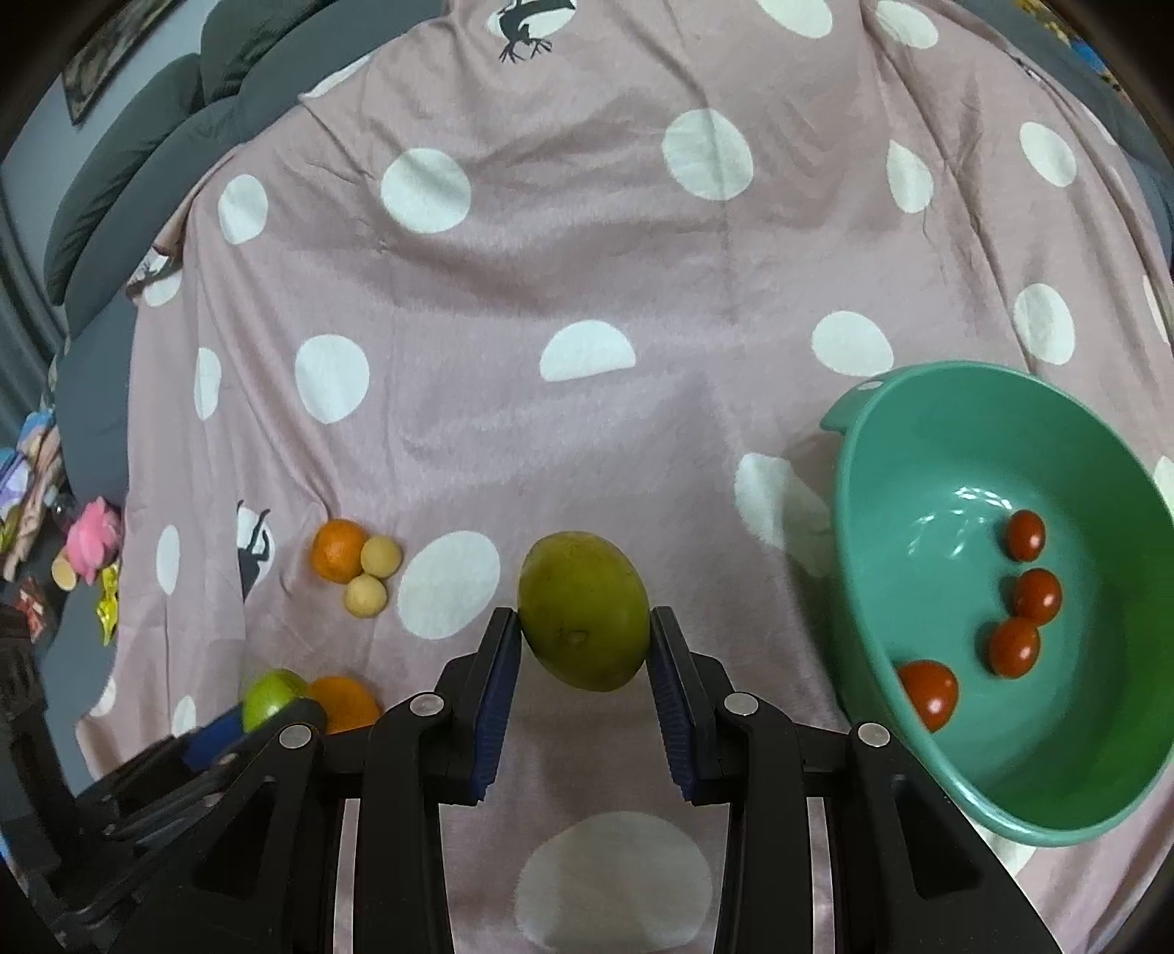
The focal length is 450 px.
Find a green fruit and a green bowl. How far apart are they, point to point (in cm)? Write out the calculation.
Green fruit: pixel (580, 594), depth ≈ 10.5 cm
Green bowl: pixel (931, 548), depth ≈ 17.6 cm
Difference across the image ≈ 17.3 cm
Depth difference = 17.6 − 10.5 = 7.1 cm
Total distance = √(difference across the image² + depth difference²) = √(17.3² + 7.1²) = 18.7 cm
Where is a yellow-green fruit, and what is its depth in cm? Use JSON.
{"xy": [365, 597], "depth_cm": 23.6}
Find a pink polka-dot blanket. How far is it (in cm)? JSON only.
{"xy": [544, 269], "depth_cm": 28.8}
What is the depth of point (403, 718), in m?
0.07
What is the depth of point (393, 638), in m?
0.23
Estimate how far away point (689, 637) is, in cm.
18.6
